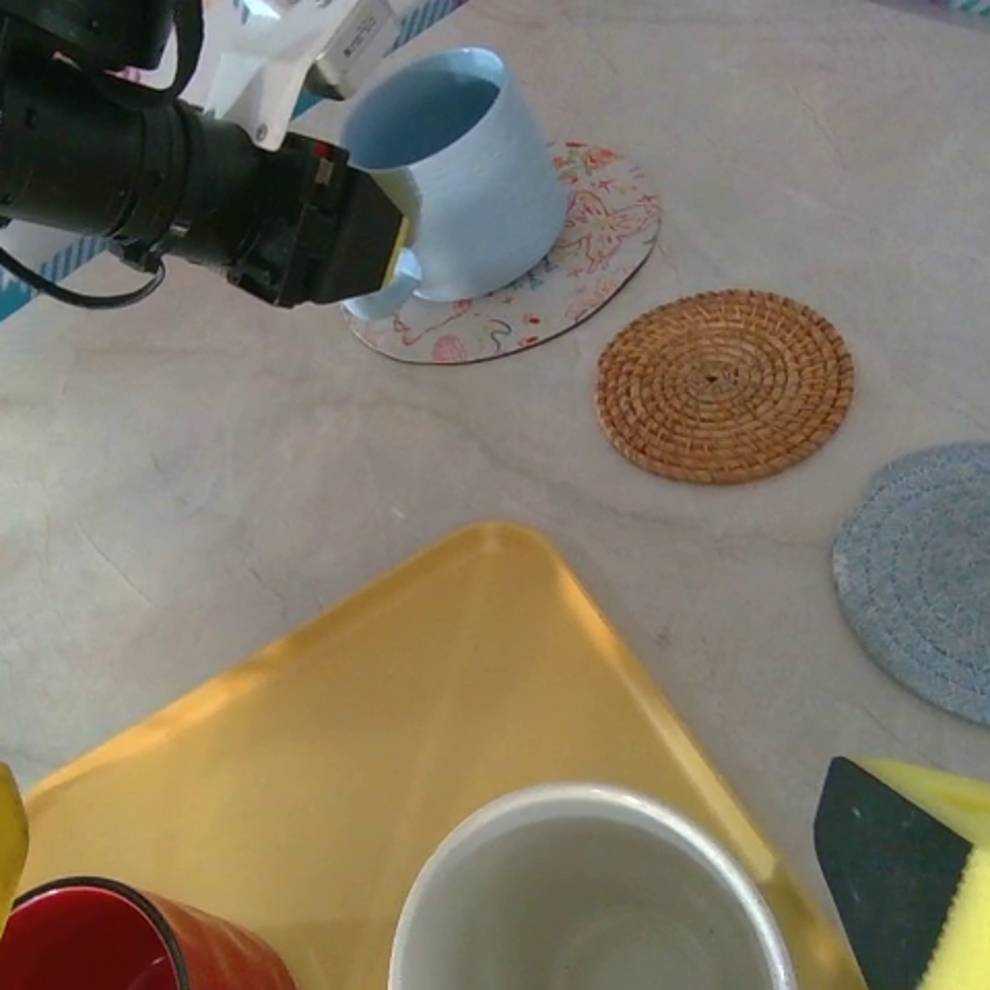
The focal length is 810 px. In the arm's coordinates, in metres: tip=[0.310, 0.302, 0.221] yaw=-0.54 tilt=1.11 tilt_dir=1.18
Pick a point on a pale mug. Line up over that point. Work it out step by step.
Pale mug: at (572, 885)
Going straight down, the gripper lands at: (603, 975)
Gap right in the picture ≈ -0.004 m
Gap up in the picture ≈ 0.020 m
Picture right, in the arm's axes = (cos(yaw), sin(yaw)) = (cos(-0.54), sin(-0.54)) = (0.858, -0.514)
Picture up, in the arm's axes = (-sin(yaw), cos(yaw)) = (0.514, 0.858)
Move = gap right × picture right + gap up × picture up = -0.004 × (0.858, -0.514) + 0.020 × (0.514, 0.858) = (0.007, 0.019) m
Goal = tip + move = (0.310, 0.302) + (0.007, 0.019) = (0.317, 0.321) m
Length of the move = √(0.007² + 0.019²) = 0.02025 m
Lined up before the move (within 0.02 m)? 0.02025 ≥ 0.02, so no
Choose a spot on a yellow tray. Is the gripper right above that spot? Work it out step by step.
Yellow tray: at (283, 803)
Going straight down, the gripper lands at: (603, 975)
Gap right in the picture ≈ -0.117 m
Gap up in the picture ≈ 0.064 m
Picture right, in the arm's axes = (cos(yaw), sin(yaw)) = (cos(-0.54), sin(-0.54)) = (0.858, -0.514)
Picture up, in the arm's axes = (-sin(yaw), cos(yaw)) = (0.514, 0.858)
Move = gap right × picture right + gap up × picture up = -0.117 × (0.858, -0.514) + 0.064 × (0.514, 0.858) = (-0.067, 0.115) m
Goal = tip + move = (0.310, 0.302) + (-0.067, 0.115) = (0.243, 0.417) m
Length of the move = √((-0.067)² + 0.115²) = 0.133 m
Lined up (within 0.02 m)? 0.133 ≥ 0.02, so no
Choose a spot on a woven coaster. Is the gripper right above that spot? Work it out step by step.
Woven coaster: at (958, 555)
Going straight down, the gripper lands at: (603, 975)
Gap right in the picture ≈ 0.139 m
Gap up in the picture ≈ 0.123 m
Picture right, in the arm's axes = (cos(yaw), sin(yaw)) = (cos(-0.54), sin(-0.54)) = (0.858, -0.514)
Picture up, in the arm's axes = (-sin(yaw), cos(yaw)) = (0.514, 0.858)
Move = gap right × picture right + gap up × picture up = 0.139 × (0.858, -0.514) + 0.123 × (0.514, 0.858) = (0.182, 0.034) m
Goal = tip + move = (0.310, 0.302) + (0.182, 0.034) = (0.492, 0.336) m
Length of the move = √(0.182² + 0.034²) = 0.185 m
Lined up (within 0.02 m)? 0.185 ≥ 0.02, so no
